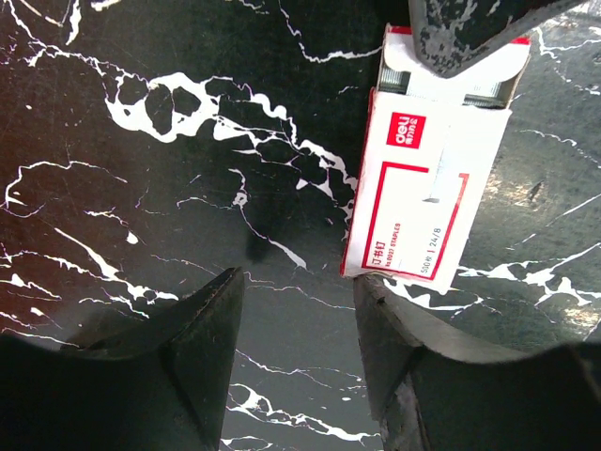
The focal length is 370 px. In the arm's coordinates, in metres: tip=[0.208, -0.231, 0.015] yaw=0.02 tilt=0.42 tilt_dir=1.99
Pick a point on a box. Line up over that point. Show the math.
Box: pixel (435, 127)
Going straight down, the gripper lands at: (300, 267)
Offset right in the picture: about 0.043 m
Offset up in the picture: about 0.064 m
Picture right, in the arm's axes = (cos(yaw), sin(yaw)) = (cos(0.02), sin(0.02)) = (1.000, 0.020)
Picture up, in the arm's axes = (-sin(yaw), cos(yaw)) = (-0.020, 1.000)
Move = offset right * picture right + offset up * picture up = 0.043 * (1.000, 0.020) + 0.064 * (-0.020, 1.000) = (0.042, 0.065) m
Target = tip + move = (0.208, -0.231) + (0.042, 0.065) = (0.250, -0.166) m
Distance to move = sqrt(0.042^2 + 0.065^2) = 0.077 m
Lined up before moving (within 0.02 m)? 0.077 >= 0.02, so no
